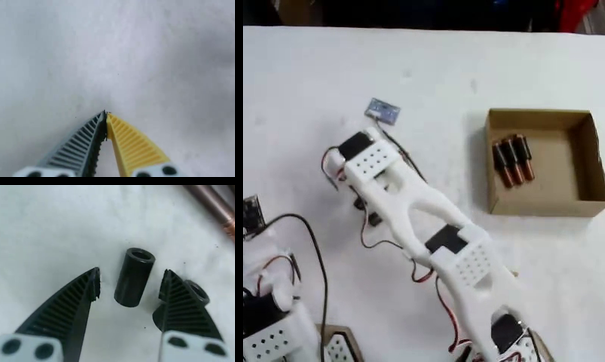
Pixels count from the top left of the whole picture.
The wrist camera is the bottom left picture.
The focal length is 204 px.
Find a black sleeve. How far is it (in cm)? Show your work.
Pixel: (133, 277)
Endpoints: (122, 305), (142, 249)
Span in pixels = sqrt((142 - 122)^2 + (305 - 249)^2) = 59 px
True span: about 4.3 cm
Depth = focal length * true span / span in pixels = 204 * 4.3 / 59 = 14.9 cm
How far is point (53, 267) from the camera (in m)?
0.17
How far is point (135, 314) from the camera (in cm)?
16.8
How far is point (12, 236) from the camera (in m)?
0.17
